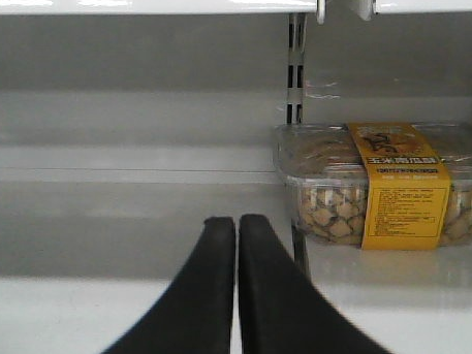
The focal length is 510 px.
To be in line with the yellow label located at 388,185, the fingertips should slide fifteen centimetres to the right.
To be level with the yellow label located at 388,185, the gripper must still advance thirty-two centimetres.
